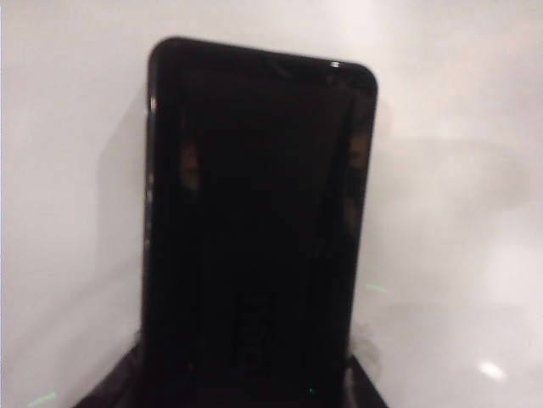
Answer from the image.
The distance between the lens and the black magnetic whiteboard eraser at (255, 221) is 9.1 cm.
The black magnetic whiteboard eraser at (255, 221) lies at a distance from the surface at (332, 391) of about 4.9 cm.
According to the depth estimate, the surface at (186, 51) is 8.2 cm from the camera.
